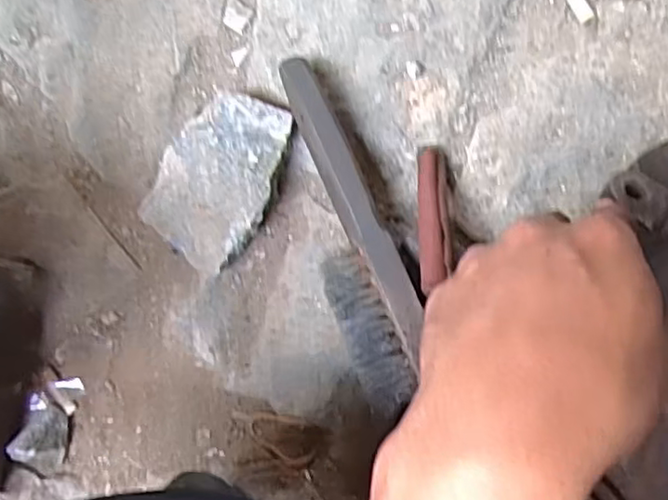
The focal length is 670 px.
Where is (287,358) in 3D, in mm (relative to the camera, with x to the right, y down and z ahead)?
(-30, 70, 422)

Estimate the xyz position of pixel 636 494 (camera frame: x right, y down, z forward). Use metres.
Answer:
(0.112, 0.091, 0.241)

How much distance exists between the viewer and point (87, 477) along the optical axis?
1.403ft

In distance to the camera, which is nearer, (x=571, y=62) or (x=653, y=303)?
(x=653, y=303)

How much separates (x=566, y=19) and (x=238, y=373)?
31.0cm

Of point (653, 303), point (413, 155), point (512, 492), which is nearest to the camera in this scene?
point (512, 492)

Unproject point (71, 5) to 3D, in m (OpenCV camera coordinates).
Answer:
(-0.176, -0.164, 0.461)

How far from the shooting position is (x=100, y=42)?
18.11 inches

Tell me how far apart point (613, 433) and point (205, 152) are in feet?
0.988

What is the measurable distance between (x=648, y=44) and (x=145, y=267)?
354 millimetres

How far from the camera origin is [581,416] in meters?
0.182

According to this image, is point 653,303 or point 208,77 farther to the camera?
point 208,77

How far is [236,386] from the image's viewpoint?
0.428 meters

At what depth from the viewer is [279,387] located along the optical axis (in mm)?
420

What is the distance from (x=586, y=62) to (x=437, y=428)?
1.059 ft

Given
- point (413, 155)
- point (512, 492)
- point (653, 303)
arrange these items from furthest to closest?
point (413, 155)
point (653, 303)
point (512, 492)

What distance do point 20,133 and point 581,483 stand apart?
42.1cm

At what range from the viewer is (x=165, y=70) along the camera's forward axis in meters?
0.455

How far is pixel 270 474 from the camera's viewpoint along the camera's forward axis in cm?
41.2

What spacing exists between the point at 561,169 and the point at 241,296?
0.218 meters

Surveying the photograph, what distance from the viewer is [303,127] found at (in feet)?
1.349

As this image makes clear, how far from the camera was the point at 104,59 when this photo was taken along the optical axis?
1.507ft
